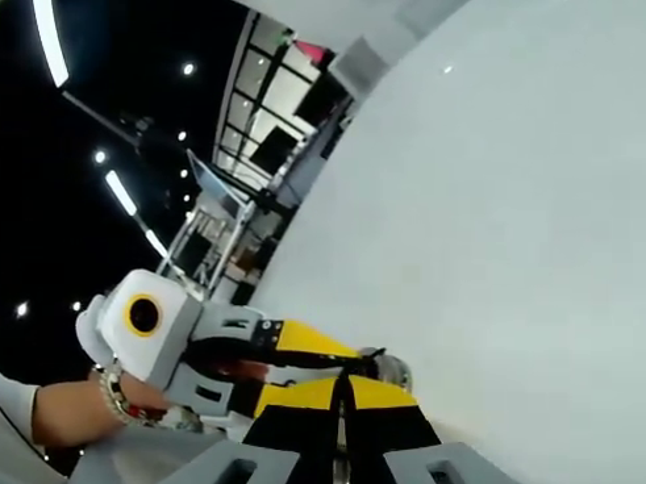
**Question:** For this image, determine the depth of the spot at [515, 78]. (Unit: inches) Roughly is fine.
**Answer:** 7

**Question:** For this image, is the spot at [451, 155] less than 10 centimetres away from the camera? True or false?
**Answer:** false

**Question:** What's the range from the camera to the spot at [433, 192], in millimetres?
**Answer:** 205

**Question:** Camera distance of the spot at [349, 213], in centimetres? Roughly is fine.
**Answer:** 36

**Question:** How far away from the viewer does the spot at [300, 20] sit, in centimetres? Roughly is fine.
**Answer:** 192

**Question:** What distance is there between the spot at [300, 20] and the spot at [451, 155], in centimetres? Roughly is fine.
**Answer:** 260

